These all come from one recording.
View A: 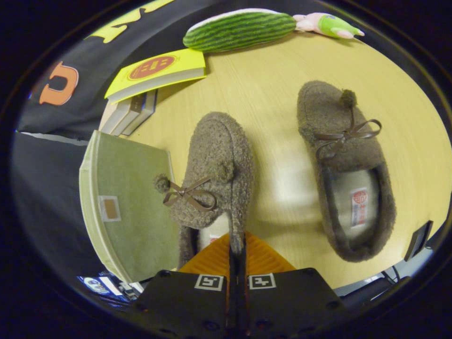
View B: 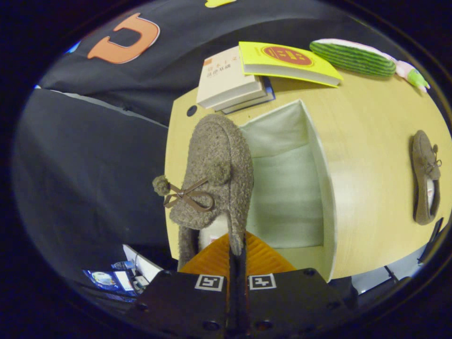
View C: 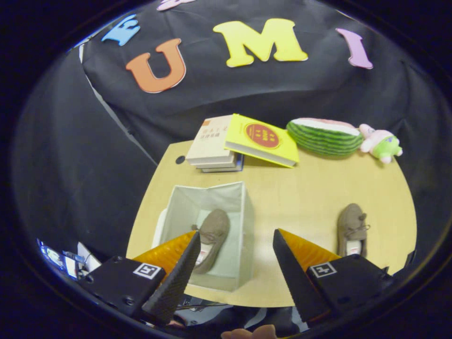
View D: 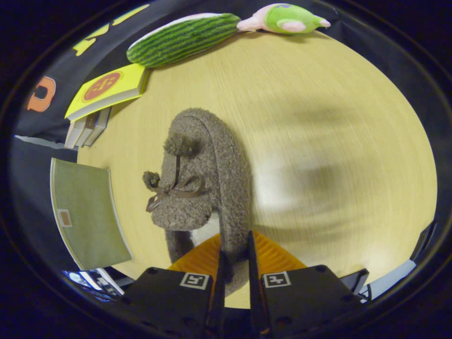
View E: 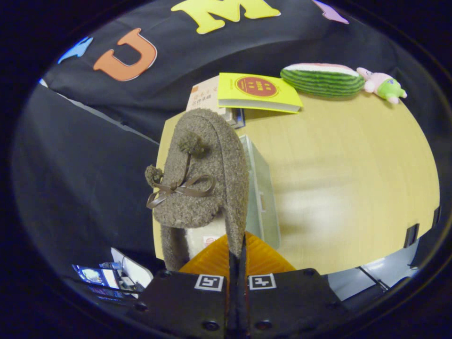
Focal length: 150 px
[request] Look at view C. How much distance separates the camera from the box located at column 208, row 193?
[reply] 15.1 inches.
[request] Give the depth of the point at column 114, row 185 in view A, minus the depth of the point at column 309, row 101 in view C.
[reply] -16.5 inches.
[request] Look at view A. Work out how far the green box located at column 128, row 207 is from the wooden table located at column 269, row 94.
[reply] 12.1 inches.
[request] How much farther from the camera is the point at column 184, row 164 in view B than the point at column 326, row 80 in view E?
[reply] 8.5 inches.
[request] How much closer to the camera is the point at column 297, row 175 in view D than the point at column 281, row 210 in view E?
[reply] 8.1 inches.
